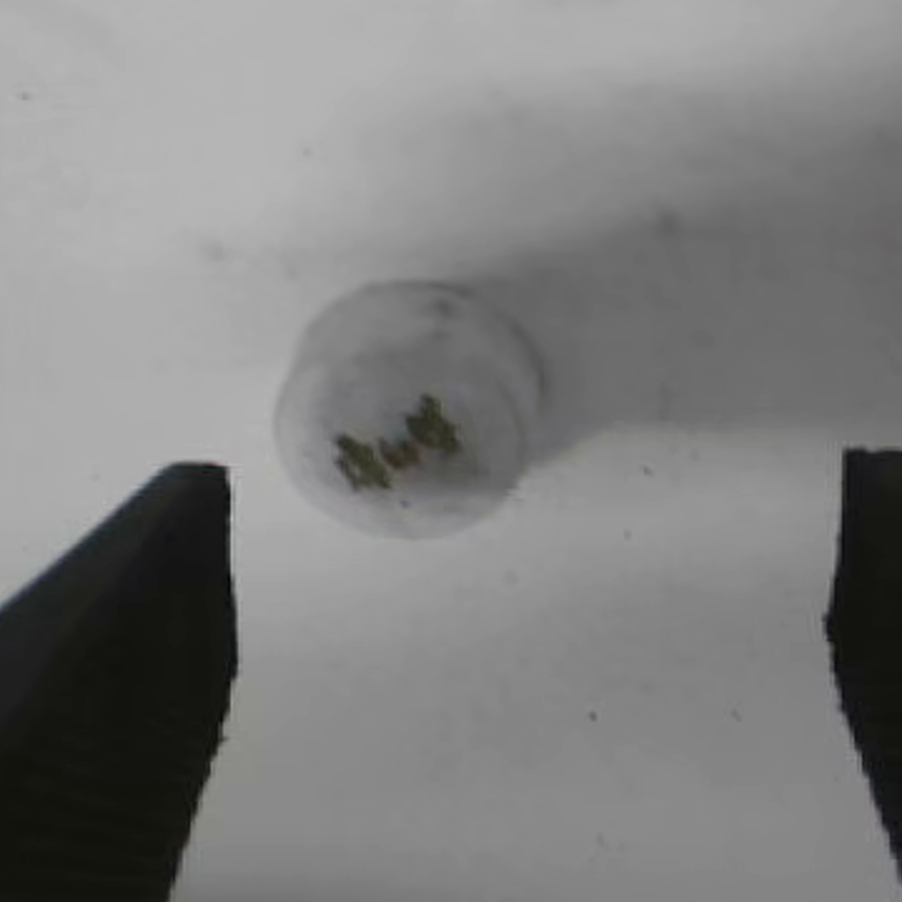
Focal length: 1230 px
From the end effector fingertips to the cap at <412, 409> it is 4 cm.
